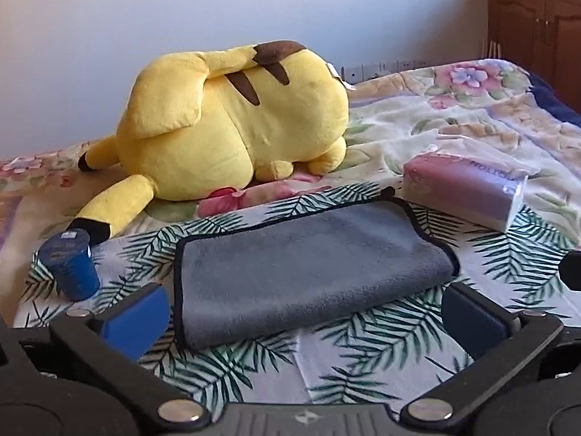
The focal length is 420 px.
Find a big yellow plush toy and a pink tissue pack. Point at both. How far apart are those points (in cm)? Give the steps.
Big yellow plush toy: at (208, 121), depth: about 62.1 cm
Pink tissue pack: at (463, 178), depth: about 50.6 cm
Gap across the image: about 35.7 cm
Depth gap = 62.1 - 50.6 = 11.5 cm
Total distance = sqrt(gap across the image^2 + depth gap^2) = sqrt(35.7^2 + 11.5^2) = 37.5 cm
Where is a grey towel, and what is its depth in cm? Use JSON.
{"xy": [327, 265], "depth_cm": 45.7}
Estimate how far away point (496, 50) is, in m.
1.727
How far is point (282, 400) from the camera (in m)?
0.323
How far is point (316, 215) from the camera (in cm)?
55.0
